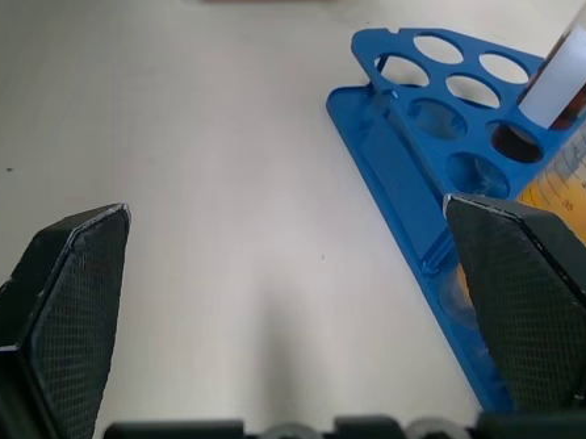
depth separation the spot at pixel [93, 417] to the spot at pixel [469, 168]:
16.1 centimetres
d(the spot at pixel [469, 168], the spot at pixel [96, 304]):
19.4 centimetres
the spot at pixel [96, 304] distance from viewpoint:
8.0 centimetres
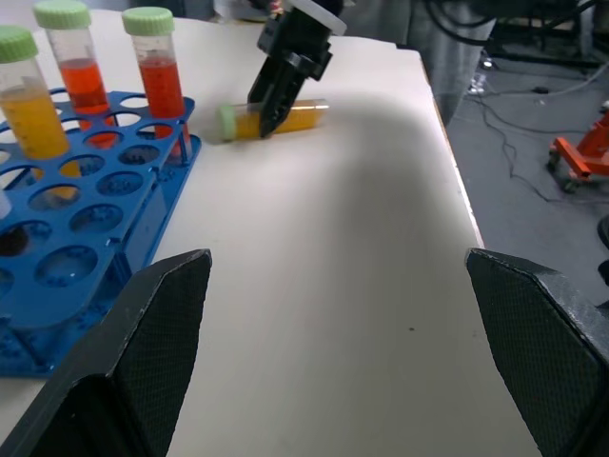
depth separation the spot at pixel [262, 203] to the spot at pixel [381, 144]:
8.5 centimetres
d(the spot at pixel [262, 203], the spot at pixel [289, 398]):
15.9 centimetres
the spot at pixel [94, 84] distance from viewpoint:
29.3 centimetres
